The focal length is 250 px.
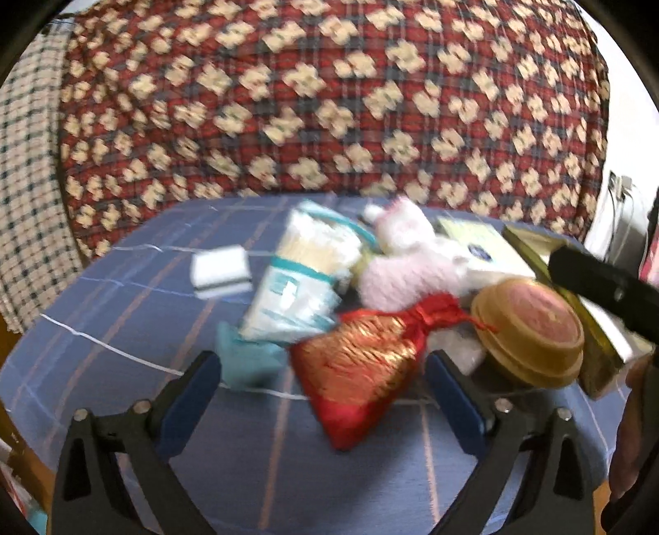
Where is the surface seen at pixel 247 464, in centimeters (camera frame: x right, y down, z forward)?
(-4.2, 10.2, 10.9)

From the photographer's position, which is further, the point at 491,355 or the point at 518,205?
the point at 518,205

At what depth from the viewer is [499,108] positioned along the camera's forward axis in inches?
14.16

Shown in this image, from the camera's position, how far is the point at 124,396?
129 mm

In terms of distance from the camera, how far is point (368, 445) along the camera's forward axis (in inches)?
4.81

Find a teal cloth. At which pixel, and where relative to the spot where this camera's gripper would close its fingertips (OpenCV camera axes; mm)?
(243, 362), offset (-49, 16, 16)

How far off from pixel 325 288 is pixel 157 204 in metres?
0.628

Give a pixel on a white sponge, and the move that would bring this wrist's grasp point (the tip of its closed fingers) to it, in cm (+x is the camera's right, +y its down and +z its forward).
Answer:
[222,272], offset (-9.5, -4.4, 9.7)

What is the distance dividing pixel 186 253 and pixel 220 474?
28.4cm

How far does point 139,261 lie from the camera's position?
0.287m

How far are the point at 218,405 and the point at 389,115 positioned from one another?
52.7cm

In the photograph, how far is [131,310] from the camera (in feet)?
0.672

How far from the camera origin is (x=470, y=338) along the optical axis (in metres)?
0.160

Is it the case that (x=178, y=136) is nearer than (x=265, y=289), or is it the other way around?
(x=265, y=289)

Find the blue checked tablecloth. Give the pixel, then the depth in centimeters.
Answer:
[123, 329], 18.2 centimeters

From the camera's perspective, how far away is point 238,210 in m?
0.456

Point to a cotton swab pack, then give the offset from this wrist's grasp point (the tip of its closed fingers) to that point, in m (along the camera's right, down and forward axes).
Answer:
(300, 280), offset (-0.014, -0.035, 0.037)

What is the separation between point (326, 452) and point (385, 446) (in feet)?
0.113

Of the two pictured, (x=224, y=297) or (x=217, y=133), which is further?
(x=217, y=133)

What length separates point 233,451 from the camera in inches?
4.50

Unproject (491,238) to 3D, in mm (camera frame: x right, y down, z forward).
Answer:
(202, -52, 249)
